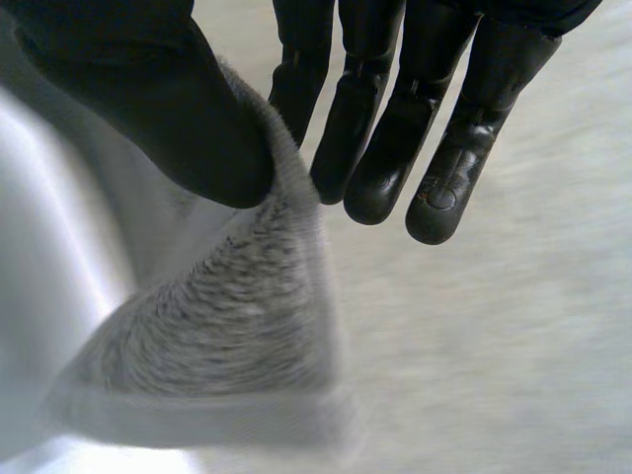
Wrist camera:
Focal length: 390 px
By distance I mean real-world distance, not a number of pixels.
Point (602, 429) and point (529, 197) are thirteen inches apart.
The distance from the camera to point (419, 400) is twenty-two inches.
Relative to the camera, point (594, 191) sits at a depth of twenty-two inches.
